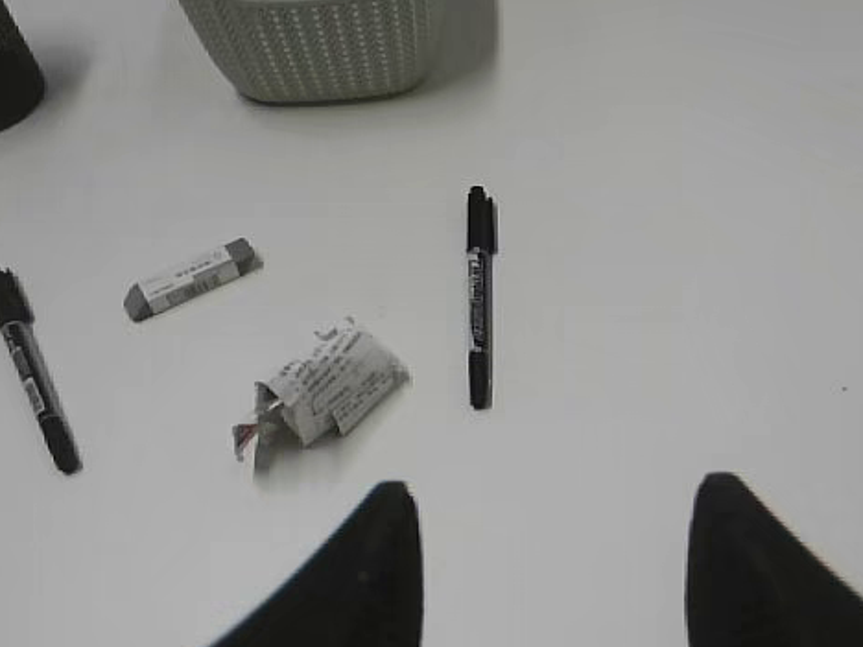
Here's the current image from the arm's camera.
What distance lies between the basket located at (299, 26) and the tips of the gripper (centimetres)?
44.0 cm

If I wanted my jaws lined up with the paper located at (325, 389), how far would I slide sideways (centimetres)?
9.2 cm to the left

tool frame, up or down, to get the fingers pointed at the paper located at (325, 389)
down

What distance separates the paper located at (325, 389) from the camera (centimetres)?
37.4 cm

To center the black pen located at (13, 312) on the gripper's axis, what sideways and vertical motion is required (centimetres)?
25.2 cm to the left, then 8.4 cm down

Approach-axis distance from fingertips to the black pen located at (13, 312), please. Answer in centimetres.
31.0 cm

